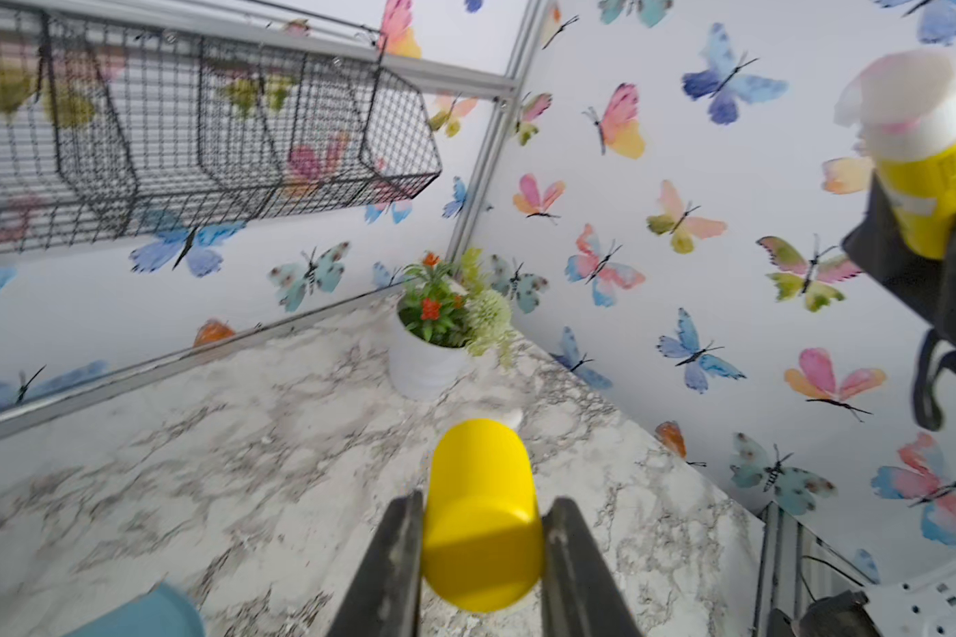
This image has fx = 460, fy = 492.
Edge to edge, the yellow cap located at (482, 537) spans 0.021 meters.
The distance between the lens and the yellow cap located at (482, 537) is 0.081 meters.
